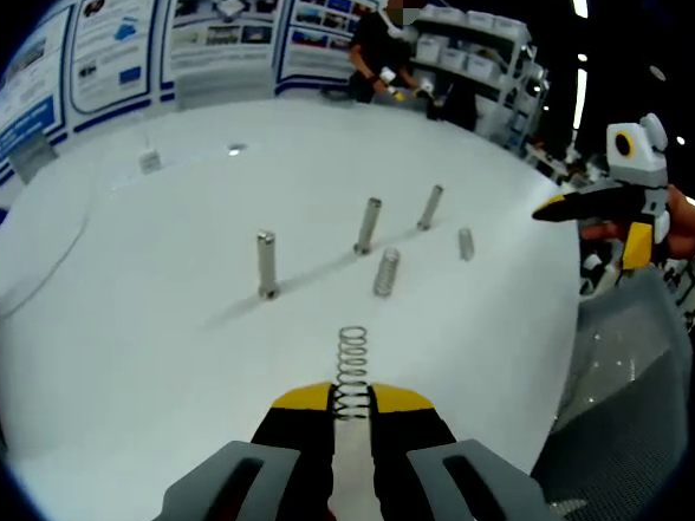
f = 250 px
lens-to-small spring at (350, 357) distance	16.6 cm
lens-to-surface at (141, 312) distance	14.9 cm
lens-to-surface at (278, 188) distance	31.3 cm
lens-to-surface at (501, 305) distance	23.3 cm
lens-to-surface at (504, 344) distance	19.5 cm
